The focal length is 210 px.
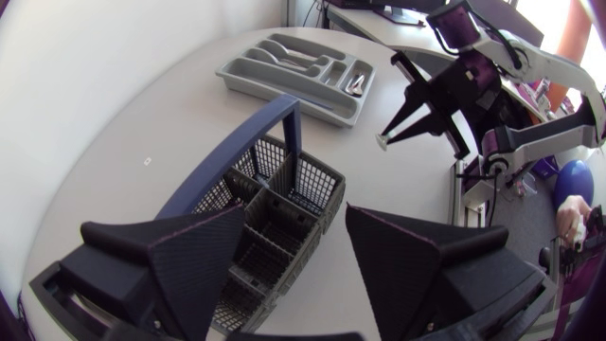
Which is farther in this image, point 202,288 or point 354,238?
point 354,238

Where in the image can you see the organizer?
(253,80)

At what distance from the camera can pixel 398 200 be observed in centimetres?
35.6

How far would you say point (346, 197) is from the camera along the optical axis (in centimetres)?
36.0

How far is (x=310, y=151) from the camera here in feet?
1.37

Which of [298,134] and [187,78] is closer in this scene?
[298,134]

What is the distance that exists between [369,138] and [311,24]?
1.20m

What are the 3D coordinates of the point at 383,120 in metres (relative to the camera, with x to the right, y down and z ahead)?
(0.214, -0.080, 0.475)

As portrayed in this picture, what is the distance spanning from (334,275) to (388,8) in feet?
5.09

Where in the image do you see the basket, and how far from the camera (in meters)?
(283, 205), 0.249 meters

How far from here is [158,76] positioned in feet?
1.95

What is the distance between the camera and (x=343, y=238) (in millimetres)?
318

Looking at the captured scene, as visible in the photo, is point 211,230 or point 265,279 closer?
point 211,230

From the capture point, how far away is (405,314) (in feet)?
0.17

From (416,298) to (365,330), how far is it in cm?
28.9

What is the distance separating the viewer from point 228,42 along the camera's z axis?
2.357 feet

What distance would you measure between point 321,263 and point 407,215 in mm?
178

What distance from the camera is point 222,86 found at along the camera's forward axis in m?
0.54

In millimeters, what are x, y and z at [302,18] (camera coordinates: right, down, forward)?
(54, -871, 1178)
